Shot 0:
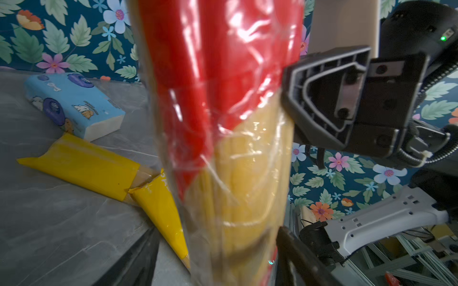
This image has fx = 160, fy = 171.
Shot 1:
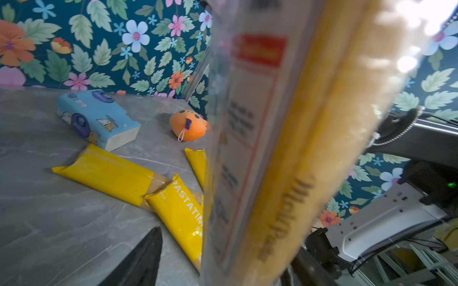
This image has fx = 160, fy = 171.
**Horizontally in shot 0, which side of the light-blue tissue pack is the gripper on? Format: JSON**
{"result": "right"}

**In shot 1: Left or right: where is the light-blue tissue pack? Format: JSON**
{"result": "left"}

